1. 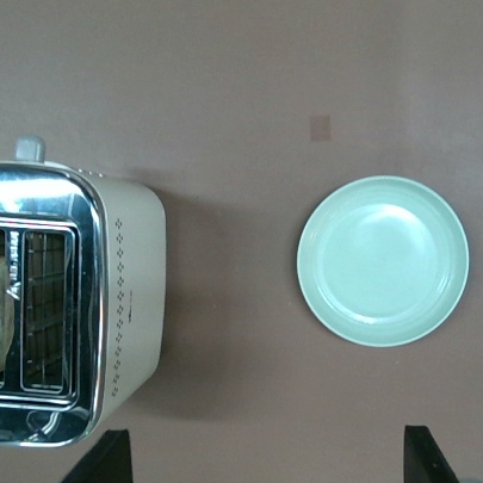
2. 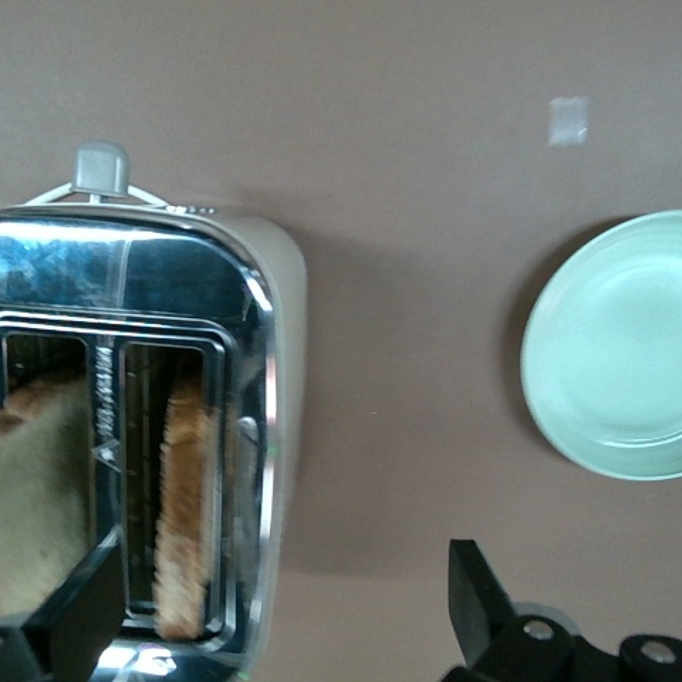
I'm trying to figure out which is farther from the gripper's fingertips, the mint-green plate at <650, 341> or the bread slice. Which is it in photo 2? the mint-green plate
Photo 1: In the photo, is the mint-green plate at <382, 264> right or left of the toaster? right
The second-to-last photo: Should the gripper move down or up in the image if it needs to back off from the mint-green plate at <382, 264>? down
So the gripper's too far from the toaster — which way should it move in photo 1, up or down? up
